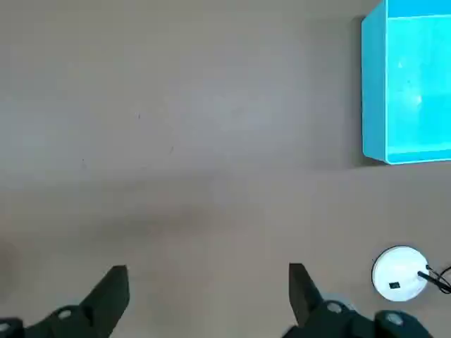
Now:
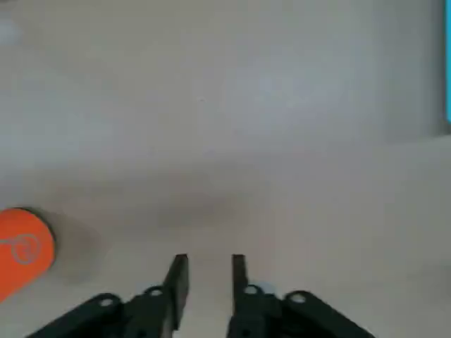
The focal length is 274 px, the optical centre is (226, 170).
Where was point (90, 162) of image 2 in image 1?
[4, 171]
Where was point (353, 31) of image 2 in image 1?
[280, 70]
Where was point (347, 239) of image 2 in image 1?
[267, 264]
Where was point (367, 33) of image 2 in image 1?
[292, 73]
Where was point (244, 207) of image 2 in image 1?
[169, 228]
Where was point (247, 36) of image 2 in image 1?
[182, 62]
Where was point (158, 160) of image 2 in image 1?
[83, 175]
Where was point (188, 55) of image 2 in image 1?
[122, 73]
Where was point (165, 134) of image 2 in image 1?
[92, 148]
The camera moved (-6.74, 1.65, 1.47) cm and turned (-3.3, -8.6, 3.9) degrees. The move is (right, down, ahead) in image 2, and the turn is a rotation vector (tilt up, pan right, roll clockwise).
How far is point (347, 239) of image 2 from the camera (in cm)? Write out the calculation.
Match in image 1: (267, 264)
Lens distortion: small
Without the rotation = (267, 264) rotated by (3.3, 8.6, -3.9) degrees = (315, 245)
Disparity in x = 315 − 347 = -32 px
Pixels from centre = 315 − 226 = 89 px
Depth = (focal length × move right − pixels from centre × move ahead) ÷ disparity = (274 × (-6.74) − 89 × 1.47) ÷ (-32) = (-1846.76 − 130.83) ÷ (-32) = -1977.59 ÷ (-32) = 61.8 cm
